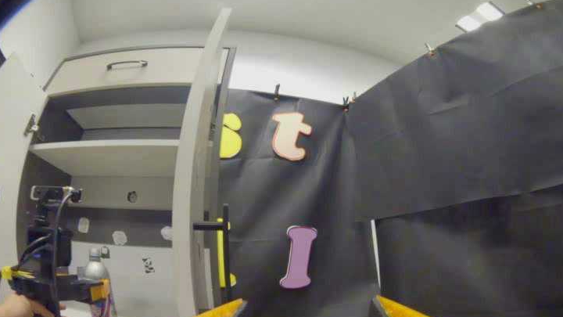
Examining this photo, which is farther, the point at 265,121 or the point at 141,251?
the point at 265,121

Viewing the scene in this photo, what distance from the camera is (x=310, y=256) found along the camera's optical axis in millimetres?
1047

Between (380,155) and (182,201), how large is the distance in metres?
1.030

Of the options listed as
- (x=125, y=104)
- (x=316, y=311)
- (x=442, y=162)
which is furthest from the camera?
(x=316, y=311)

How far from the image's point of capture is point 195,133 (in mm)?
235

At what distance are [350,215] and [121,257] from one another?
1.000 m

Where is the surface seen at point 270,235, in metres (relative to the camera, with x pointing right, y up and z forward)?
(-0.050, -0.377, 1.036)

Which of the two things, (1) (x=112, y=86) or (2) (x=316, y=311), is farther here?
(2) (x=316, y=311)

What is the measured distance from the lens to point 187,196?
20.8 cm

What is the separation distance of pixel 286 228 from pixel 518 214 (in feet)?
3.027

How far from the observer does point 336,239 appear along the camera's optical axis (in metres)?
1.097

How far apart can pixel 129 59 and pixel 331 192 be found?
3.457ft

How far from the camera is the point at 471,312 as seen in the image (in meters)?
0.492

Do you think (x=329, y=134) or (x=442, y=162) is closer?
(x=442, y=162)

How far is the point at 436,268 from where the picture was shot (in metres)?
0.676

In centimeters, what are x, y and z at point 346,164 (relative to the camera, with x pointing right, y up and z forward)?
(33.0, -3.1, 125.9)

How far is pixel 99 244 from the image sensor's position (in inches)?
23.26

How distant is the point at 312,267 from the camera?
1.030 metres

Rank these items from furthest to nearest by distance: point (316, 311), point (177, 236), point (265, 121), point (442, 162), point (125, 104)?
1. point (265, 121)
2. point (316, 311)
3. point (442, 162)
4. point (125, 104)
5. point (177, 236)

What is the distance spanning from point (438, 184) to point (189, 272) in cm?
83.9

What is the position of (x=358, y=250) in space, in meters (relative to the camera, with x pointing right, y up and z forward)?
(0.367, -0.492, 1.077)

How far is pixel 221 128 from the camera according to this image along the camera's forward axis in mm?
529

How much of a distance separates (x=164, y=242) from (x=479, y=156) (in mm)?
1023
